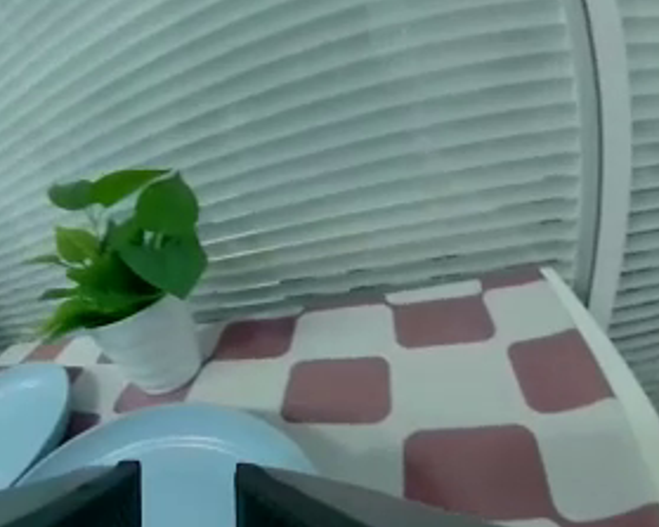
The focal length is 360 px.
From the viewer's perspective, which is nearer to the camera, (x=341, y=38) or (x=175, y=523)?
(x=175, y=523)

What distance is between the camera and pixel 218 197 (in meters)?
0.364

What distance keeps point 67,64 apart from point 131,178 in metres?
0.179

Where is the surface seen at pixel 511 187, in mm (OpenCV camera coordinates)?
(179, -72, 358)

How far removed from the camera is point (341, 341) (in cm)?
32.9

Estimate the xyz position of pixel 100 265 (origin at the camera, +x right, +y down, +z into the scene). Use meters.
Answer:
(-0.179, 0.000, 0.241)

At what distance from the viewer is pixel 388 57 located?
306 millimetres

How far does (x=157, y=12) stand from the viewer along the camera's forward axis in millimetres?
273

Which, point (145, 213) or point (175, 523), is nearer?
point (175, 523)

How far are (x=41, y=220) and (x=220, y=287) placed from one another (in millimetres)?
274

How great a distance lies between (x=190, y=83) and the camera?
308 millimetres

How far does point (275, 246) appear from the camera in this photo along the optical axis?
0.390m

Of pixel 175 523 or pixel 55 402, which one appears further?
pixel 55 402

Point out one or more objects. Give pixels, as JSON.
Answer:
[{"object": "potted green plant", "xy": [128, 272]}]

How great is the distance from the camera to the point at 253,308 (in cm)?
41.2

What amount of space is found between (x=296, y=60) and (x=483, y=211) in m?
0.225

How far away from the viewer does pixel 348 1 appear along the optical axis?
282 millimetres

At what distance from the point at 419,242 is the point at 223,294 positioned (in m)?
0.229
